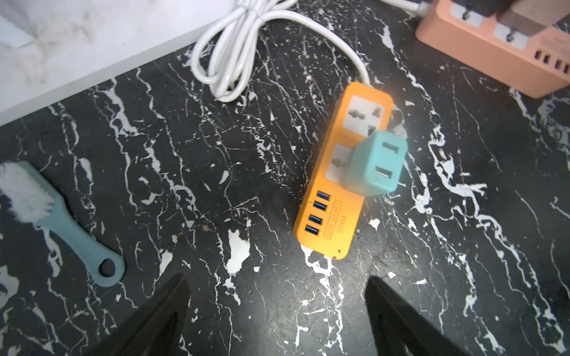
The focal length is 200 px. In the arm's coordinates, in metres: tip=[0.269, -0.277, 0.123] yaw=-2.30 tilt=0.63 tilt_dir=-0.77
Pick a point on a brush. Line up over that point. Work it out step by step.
Brush: at (55, 222)
Going straight down, the gripper lands at: (275, 245)
Gap right in the image ≈ -0.220 m
Gap up in the image ≈ 0.022 m
Image right, in the arm's axes = (cos(yaw), sin(yaw)) = (cos(-2.30), sin(-2.30)) = (-0.666, -0.746)
Image up, in the arm's axes = (-sin(yaw), cos(yaw)) = (0.746, -0.666)
Move = gap right * image right + gap up * image up = -0.220 * (-0.666, -0.746) + 0.022 * (0.746, -0.666) = (0.163, 0.149) m
Target = tip + move = (0.269, -0.277) + (0.163, 0.149) = (0.432, -0.128) m
Distance to move = sqrt(0.163^2 + 0.149^2) = 0.221 m
Already lined up (within 0.02 m)? 0.221 >= 0.02, so no
